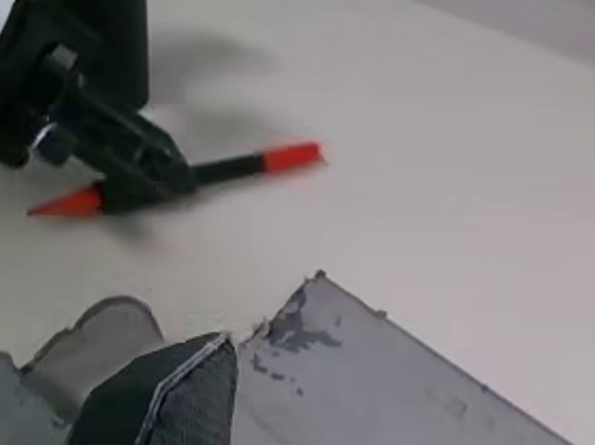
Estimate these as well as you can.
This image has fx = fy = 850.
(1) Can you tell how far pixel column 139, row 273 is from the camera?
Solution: It's roughly 33.7cm from the lens.
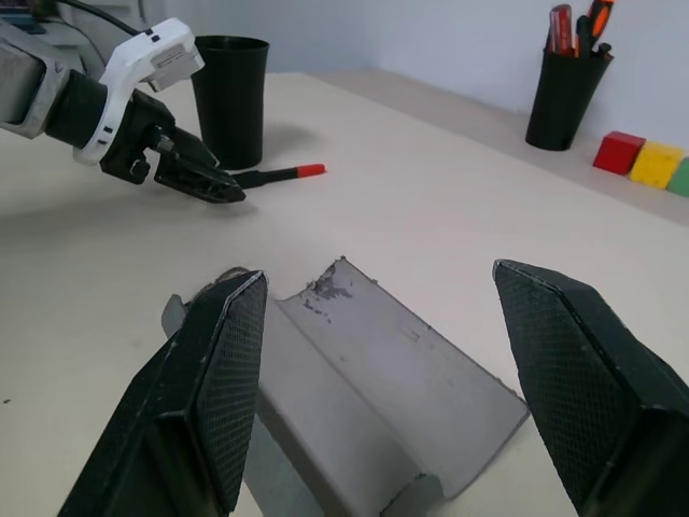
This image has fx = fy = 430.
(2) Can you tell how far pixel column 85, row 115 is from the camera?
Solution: It's roughly 28.5cm from the lens.
